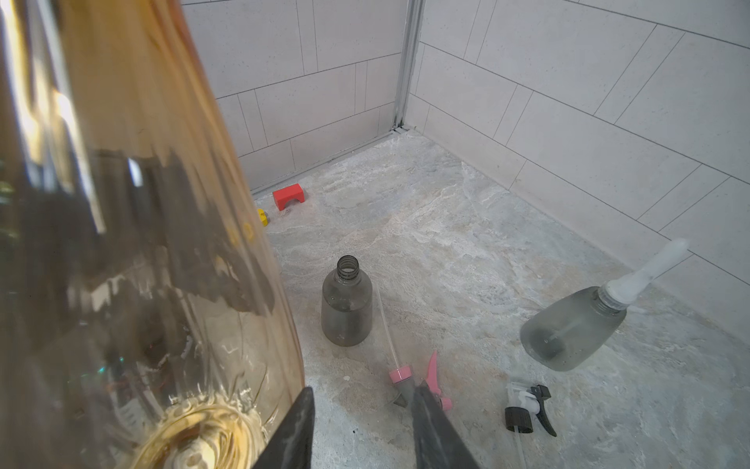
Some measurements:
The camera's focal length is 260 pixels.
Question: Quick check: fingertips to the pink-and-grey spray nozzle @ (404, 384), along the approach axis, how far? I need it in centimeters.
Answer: about 19.2 centimeters

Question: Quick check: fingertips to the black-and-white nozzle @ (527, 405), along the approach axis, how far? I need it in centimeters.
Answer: about 18.3 centimeters

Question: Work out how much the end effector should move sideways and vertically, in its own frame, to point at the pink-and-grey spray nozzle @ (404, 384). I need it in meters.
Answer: right 0.056 meters; down 0.239 meters

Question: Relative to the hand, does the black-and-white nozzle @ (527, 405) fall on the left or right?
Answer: right

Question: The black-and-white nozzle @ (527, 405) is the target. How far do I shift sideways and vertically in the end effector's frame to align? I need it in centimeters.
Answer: right 23.3 centimeters; down 26.7 centimeters

